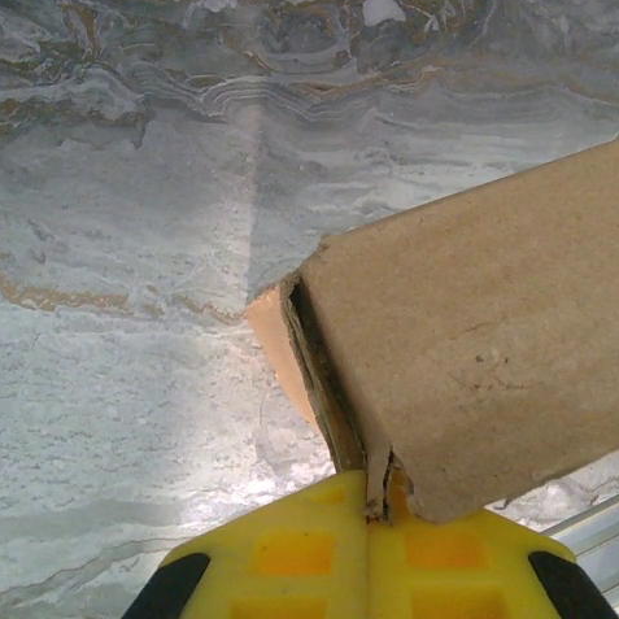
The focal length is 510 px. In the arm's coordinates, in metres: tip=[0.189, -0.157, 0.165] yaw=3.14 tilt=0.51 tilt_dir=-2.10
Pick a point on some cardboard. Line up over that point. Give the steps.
Cardboard: pixel (476, 343)
Spot straight below the gripper: (279, 380)
Gap right in the picture ~ 0.016 m
Gap up in the picture ~ 0.029 m
Picture right, in the arm's axes = (cos(yaw), sin(yaw)) = (cos(3.14), sin(3.14)) = (-1.000, 0.002)
Picture up, in the arm's axes = (-sin(yaw), cos(yaw)) = (-0.002, -1.000)
Move = gap right * picture right + gap up * picture up = 0.016 * (-1.000, 0.002) + 0.029 * (-0.002, -1.000) = (-0.016, -0.029) m
Goal = tip + move = (0.189, -0.157) + (-0.016, -0.029) = (0.173, -0.186) m
Length of the move = sqrt((-0.016)**2 + (-0.029)**2) = 0.033 m
Lined up already (within 0.02 m)? 0.033 >= 0.02, so no
